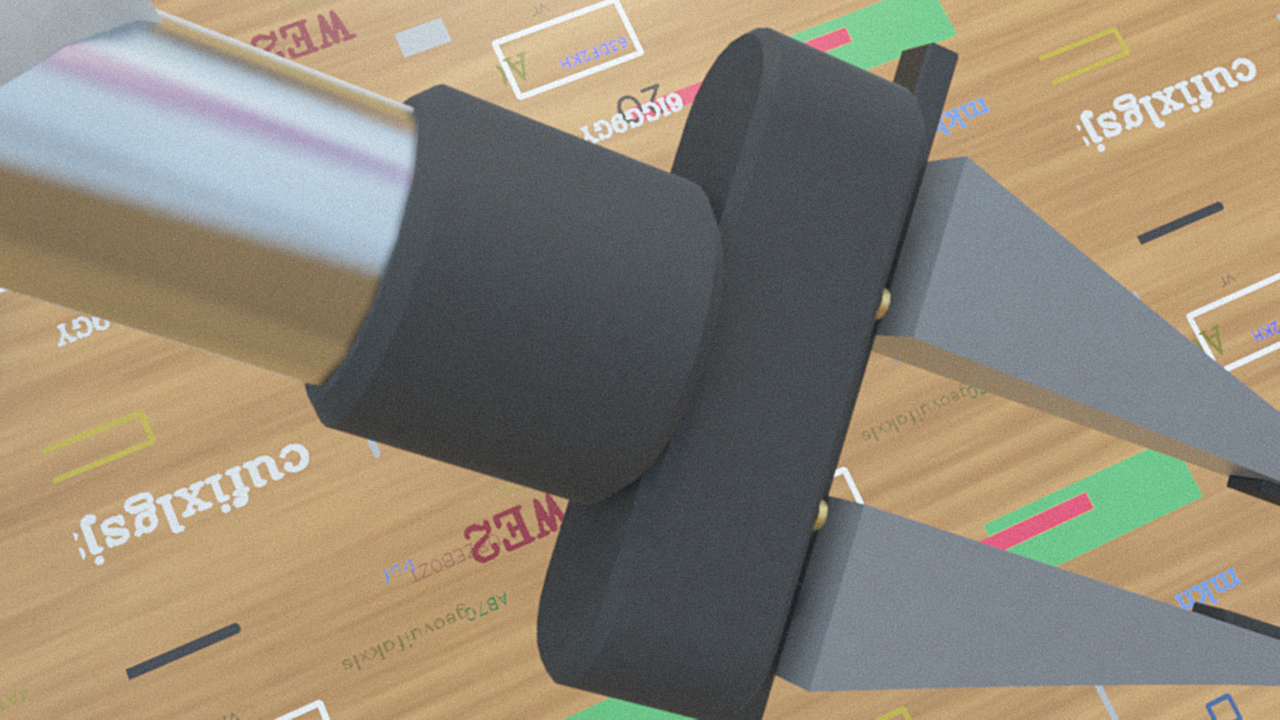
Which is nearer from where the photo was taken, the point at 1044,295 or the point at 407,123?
the point at 407,123

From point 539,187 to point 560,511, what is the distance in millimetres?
349

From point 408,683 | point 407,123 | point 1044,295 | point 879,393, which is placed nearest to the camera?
point 407,123

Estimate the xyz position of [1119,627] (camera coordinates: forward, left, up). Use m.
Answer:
(0.269, -0.080, -0.045)

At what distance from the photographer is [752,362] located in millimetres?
238

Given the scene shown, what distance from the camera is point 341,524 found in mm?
547

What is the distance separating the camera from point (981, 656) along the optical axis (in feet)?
0.842

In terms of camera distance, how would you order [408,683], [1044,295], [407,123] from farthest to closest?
1. [408,683]
2. [1044,295]
3. [407,123]

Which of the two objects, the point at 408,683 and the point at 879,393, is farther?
the point at 879,393

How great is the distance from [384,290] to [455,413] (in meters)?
0.020

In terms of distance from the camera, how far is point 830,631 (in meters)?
0.244

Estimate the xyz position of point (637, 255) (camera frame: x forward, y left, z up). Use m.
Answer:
(0.220, 0.000, 0.014)

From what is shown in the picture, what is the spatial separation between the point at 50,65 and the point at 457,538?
368 mm

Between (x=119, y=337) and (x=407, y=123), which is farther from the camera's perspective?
(x=119, y=337)

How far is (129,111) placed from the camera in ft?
0.652

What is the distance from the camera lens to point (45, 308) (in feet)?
1.819

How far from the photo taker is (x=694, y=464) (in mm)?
235

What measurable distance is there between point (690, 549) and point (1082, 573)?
14.70 inches

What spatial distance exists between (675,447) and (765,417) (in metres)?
0.015

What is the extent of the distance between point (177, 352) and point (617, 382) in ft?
1.217

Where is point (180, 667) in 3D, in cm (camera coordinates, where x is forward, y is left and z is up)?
(52.9, 15.0, -10.1)

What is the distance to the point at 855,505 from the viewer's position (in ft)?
0.811

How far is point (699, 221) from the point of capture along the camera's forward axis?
22.9 centimetres
